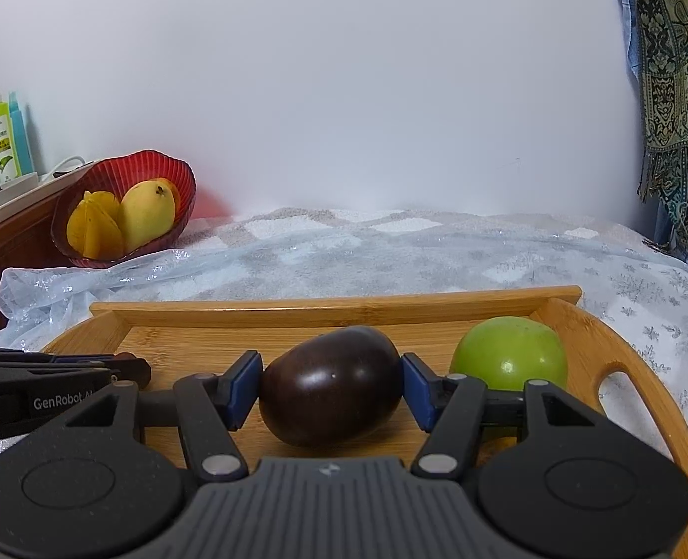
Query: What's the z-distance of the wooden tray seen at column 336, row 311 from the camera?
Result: 24.2 centimeters
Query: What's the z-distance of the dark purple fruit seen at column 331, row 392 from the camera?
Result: 11.6 centimeters
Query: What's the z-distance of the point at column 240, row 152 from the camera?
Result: 53.6 centimeters
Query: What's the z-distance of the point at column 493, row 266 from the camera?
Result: 32.8 centimeters
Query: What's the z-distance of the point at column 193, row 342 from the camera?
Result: 24.0 centimeters
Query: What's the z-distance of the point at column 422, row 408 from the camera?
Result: 10.7 centimeters
